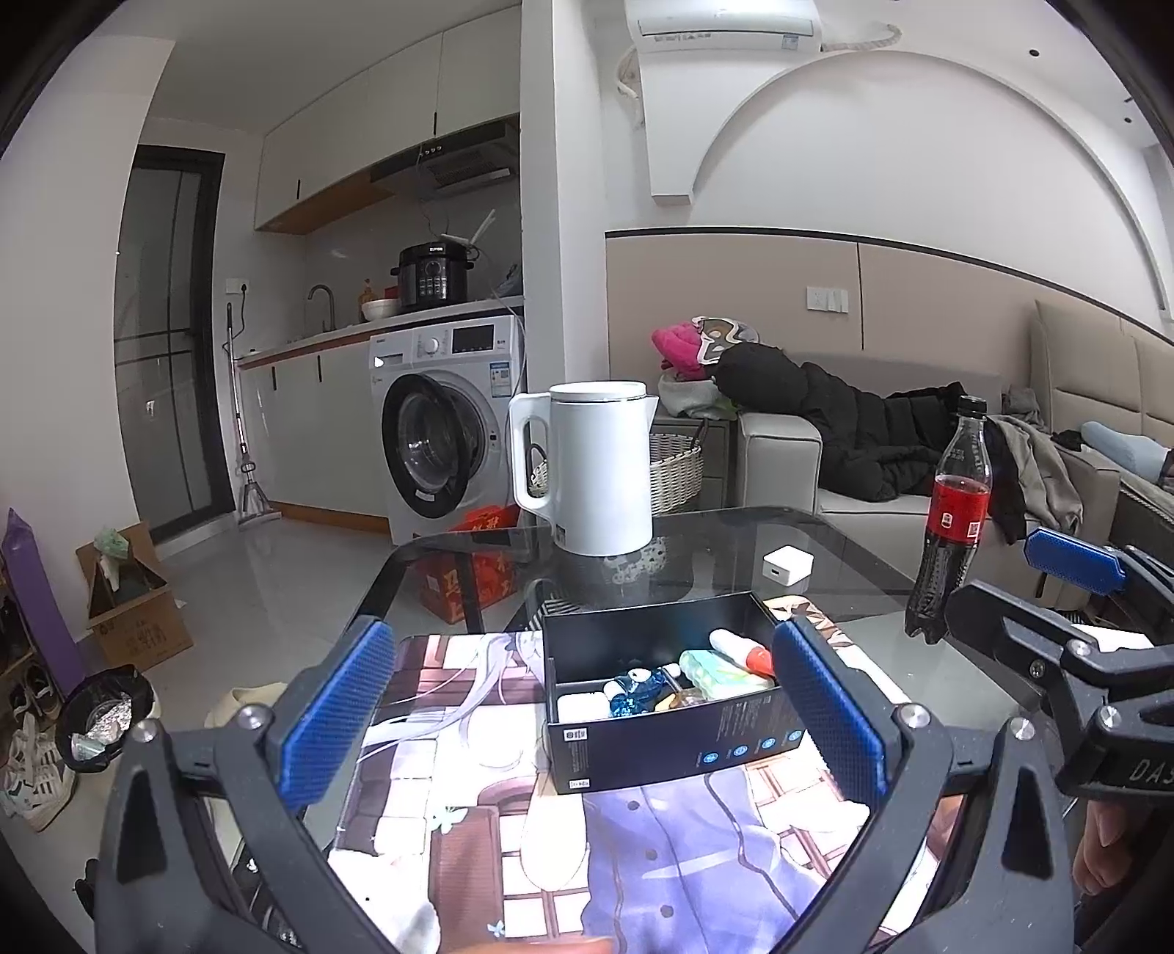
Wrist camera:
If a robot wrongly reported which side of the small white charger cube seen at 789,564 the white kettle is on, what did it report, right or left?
right
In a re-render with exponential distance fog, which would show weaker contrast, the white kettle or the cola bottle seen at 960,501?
the white kettle
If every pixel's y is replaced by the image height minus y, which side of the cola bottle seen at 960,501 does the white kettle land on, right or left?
left
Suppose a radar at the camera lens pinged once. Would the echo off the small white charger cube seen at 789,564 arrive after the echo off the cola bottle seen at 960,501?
yes
